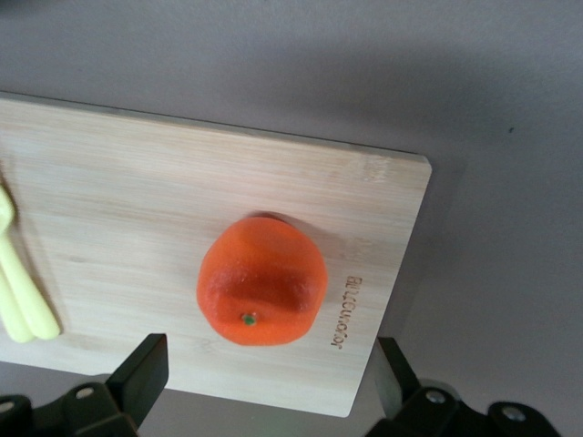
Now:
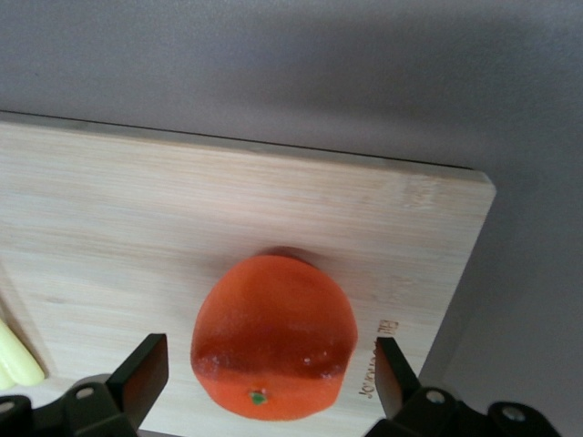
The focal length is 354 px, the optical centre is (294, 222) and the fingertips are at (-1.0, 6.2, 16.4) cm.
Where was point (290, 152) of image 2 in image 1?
[278, 136]
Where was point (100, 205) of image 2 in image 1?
[124, 175]
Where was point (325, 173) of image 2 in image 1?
[304, 152]
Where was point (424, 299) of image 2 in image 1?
[382, 258]
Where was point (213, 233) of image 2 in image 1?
[215, 200]
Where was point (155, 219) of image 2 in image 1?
[168, 188]
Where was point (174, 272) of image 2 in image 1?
[181, 234]
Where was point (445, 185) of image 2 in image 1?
[394, 163]
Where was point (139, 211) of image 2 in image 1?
[156, 181]
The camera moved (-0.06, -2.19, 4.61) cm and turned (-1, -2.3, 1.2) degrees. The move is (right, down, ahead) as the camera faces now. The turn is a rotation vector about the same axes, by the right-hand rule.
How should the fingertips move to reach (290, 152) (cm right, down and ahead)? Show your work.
In image 1: (278, 136)
Lens distortion: small
Without the rotation = (278, 136) rotated by (1, 2.3, -1.2) degrees = (290, 130)
Parallax in y = 130 − 152 = -22 px
Pixels from centre = 130 − 222 = -92 px
Depth = (focal length × move down − pixels from centre × move ahead) / parallax = (354 × (-2.19) − (-92) × 4.61) / (-22) = (-775.26 − (-424.12)) / (-22) = -351.14 / (-22) = 16.0 cm
Right of the camera = (x − centre x) × depth / focal length = (290 − 294) × 16.0 / 354 = -0.2 cm
Down from the camera = (y − centre y) × depth / focal length = (152 − 222) × 16.0 / 354 = -3.2 cm
Offset = (right, down, depth) − fingertips = (-0.2, -3.2, 16.0) − (-1.0, 6.2, 16.4) = (0.8, -9.4, -0.4) cm
Would closing now pinch that exact spot? no
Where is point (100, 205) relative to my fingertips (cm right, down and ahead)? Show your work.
In image 1: (124, 175)
Lens distortion: small
Without the rotation = (124, 175) rotated by (1, 2.3, -1.2) degrees = (140, 173)
Parallax in x = 140 − 100 = 40 px
Pixels from centre = 140 − 294 = -154 px
Depth = (focal length × move right − pixels from centre × move ahead) / parallax = (354 × (-0.06) − (-154) × 4.61) / 40 = (-21.24 − (-709.94)) / 40 = 688.7 / 40 = 17.2 cm
Right of the camera = (x − centre x) × depth / focal length = (100 − 294) × 17.2 / 354 = -9.4 cm
Down from the camera = (y − centre y) × depth / focal length = (205 − 222) × 17.2 / 354 = -0.8 cm
Offset = (right, down, depth) − fingertips = (-9.4, -0.8, 17.2) − (-1.0, 6.2, 16.4) = (-8.4, -7.0, 0.8) cm
Would closing now pinch that exact spot? no
